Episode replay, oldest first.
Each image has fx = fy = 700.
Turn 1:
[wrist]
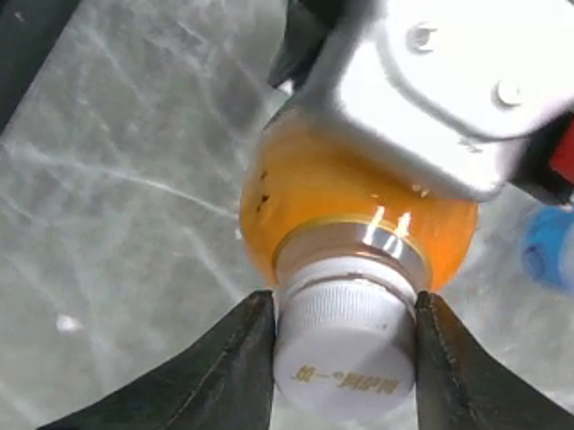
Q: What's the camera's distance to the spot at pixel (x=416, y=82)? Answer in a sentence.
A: Its depth is about 12.6 cm.
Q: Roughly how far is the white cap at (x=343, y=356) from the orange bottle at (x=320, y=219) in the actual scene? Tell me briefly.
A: About 3.5 cm, straight-line.
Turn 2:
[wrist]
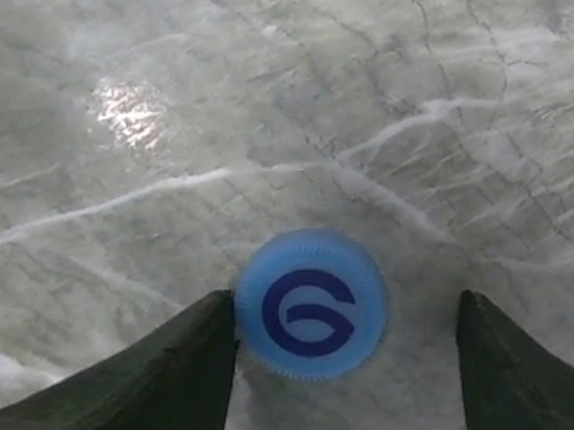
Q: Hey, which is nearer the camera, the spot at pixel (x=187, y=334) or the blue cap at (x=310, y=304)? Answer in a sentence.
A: That would be the spot at pixel (x=187, y=334).
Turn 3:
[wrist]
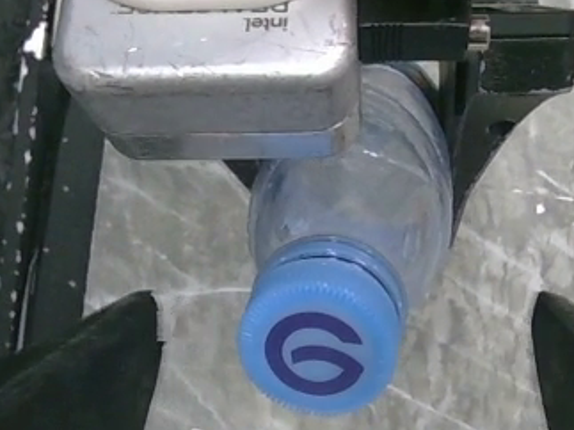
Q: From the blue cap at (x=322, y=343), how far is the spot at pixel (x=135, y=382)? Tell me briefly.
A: About 4.5 cm, straight-line.
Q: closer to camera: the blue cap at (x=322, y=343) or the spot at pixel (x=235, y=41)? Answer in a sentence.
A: Pretty sure it's the spot at pixel (x=235, y=41).
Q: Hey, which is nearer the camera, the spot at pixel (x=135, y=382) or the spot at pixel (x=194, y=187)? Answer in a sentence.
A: It looks like the spot at pixel (x=135, y=382) is nearer.
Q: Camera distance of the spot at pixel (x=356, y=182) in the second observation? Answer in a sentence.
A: It's 14.4 cm away.
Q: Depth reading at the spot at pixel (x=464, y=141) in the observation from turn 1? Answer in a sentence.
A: The camera is 13.3 cm from the spot at pixel (x=464, y=141) in the observation from turn 1.
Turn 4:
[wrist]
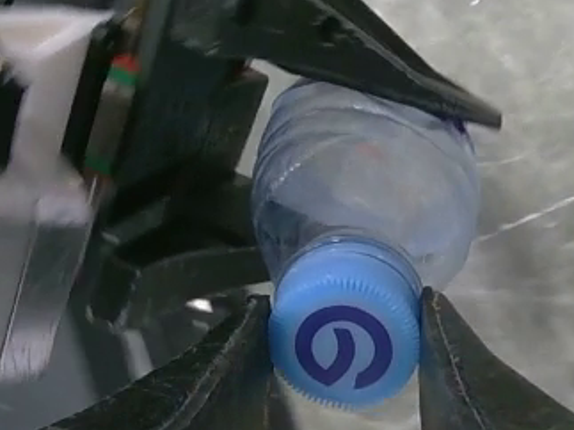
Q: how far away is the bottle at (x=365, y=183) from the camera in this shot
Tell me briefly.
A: About 17.7 cm.
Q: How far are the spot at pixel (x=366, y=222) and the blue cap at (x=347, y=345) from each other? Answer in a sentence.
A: My estimate is 4.2 cm.
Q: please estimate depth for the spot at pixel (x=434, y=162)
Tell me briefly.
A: Roughly 18.8 cm from the viewpoint.
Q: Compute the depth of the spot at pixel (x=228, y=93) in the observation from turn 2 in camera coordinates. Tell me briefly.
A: 14.3 cm.
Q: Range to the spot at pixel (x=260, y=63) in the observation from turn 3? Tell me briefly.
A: 11.4 cm from the camera.
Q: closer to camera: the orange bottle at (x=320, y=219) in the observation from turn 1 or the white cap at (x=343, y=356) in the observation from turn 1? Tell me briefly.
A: the white cap
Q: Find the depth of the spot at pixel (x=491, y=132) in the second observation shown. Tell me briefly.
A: 13.7 cm.
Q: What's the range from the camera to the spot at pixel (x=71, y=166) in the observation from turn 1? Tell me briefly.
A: Approximately 37.8 cm.
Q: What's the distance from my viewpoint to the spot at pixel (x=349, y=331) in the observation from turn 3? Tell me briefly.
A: Close to 16.3 cm.
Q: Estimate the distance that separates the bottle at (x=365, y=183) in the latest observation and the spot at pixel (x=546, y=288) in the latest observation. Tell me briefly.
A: 22.9 cm or so.
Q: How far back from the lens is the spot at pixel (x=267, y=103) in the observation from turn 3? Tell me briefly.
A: Roughly 12.0 cm from the viewpoint.
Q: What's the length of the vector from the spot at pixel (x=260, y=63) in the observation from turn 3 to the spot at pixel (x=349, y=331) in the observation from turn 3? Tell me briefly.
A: Straight line: 7.3 cm.
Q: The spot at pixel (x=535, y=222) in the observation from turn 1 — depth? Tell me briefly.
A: 45.1 cm or so.
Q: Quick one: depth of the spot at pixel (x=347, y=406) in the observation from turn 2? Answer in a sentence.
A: That's 15.7 cm.
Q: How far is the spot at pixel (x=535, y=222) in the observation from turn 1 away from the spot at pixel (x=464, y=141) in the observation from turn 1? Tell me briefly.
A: Around 34.5 cm, point to point.
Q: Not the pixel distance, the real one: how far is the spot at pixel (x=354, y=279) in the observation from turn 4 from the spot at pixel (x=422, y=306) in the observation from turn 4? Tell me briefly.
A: About 1.4 cm, straight-line.
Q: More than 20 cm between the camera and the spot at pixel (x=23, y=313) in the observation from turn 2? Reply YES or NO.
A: NO
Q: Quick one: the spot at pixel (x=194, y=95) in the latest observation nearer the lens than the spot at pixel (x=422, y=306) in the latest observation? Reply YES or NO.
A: NO
